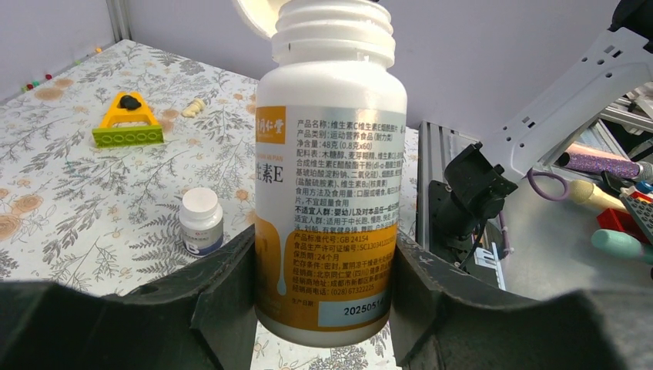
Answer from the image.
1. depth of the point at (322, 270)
Approx. 9.6 cm
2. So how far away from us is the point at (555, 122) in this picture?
Approx. 39.0 cm
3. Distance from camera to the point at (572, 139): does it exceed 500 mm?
Yes
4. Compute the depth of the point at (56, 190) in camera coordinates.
Approx. 44.7 cm
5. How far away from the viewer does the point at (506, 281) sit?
Approx. 50.6 cm
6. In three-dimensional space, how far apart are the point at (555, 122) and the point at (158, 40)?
Approx. 82.4 cm
